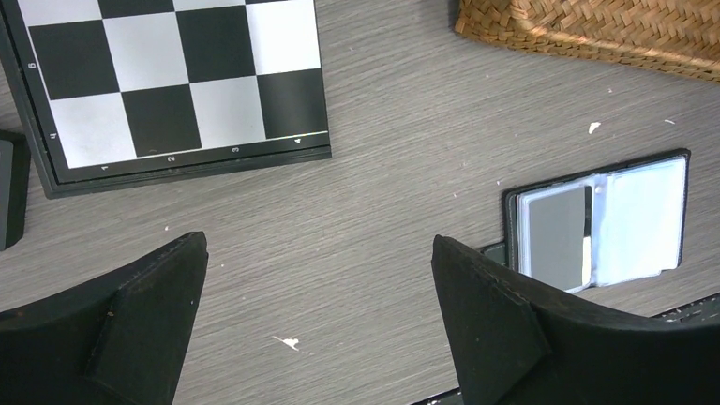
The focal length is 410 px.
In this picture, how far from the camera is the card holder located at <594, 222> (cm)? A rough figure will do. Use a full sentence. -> Looking through the camera, the card holder located at <594, 222> is about 31 centimetres away.
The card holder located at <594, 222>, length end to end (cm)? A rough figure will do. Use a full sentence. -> The estimated length of the card holder located at <594, 222> is 15 centimetres.
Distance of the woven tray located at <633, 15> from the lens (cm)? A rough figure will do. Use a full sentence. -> The z-distance from the camera to the woven tray located at <633, 15> is 28 centimetres.
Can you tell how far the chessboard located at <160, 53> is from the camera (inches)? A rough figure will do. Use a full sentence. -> Seen from the camera, the chessboard located at <160, 53> lies at a depth of 8 inches.
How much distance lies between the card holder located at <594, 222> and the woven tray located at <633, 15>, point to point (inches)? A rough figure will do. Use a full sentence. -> As the crow flies, the card holder located at <594, 222> to the woven tray located at <633, 15> is 6 inches.
